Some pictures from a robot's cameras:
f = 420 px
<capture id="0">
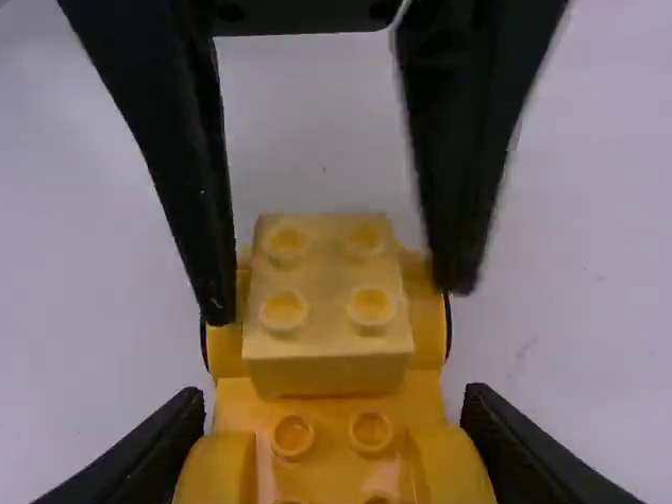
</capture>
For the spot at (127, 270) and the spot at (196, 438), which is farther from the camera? spot at (127, 270)
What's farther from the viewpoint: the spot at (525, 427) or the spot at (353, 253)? spot at (353, 253)
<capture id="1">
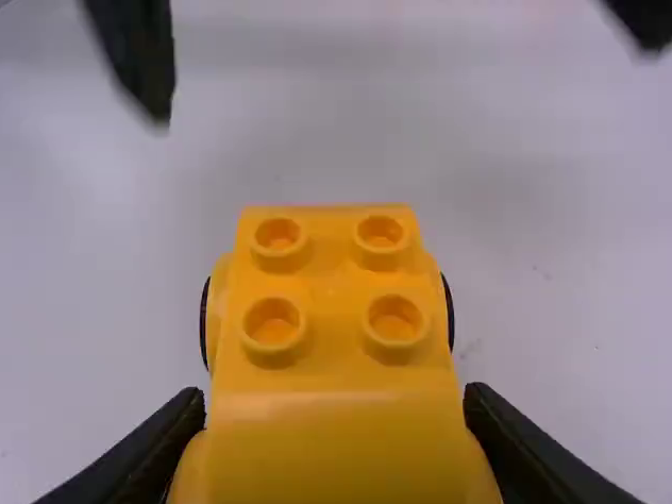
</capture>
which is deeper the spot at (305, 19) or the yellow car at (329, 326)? spot at (305, 19)
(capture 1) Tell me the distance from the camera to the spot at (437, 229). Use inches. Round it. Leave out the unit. 6
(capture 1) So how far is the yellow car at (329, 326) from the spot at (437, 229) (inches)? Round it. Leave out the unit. 4
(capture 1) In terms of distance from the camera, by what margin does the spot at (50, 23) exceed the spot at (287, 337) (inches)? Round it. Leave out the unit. 9
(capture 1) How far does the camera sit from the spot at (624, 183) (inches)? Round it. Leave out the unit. 7
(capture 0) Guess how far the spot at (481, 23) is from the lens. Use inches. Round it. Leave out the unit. 3
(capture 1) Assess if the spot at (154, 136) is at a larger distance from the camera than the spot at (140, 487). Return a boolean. true
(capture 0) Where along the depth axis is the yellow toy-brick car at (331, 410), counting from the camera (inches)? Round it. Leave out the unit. 3
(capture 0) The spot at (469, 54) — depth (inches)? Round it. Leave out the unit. 3
